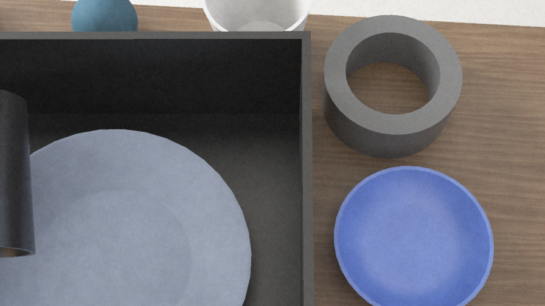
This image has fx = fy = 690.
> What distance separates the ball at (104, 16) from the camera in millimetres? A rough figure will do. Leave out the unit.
575
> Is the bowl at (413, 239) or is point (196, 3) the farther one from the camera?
point (196, 3)
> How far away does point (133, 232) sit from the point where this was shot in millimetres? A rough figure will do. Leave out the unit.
526
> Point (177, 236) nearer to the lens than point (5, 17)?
Yes
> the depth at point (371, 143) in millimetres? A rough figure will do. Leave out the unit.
555
